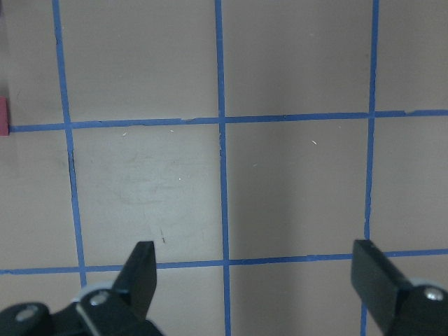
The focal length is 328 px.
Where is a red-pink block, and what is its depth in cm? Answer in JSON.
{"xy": [3, 116], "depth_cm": 49.9}
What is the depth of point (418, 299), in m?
0.097
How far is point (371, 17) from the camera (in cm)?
50.4
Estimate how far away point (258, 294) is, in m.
0.569
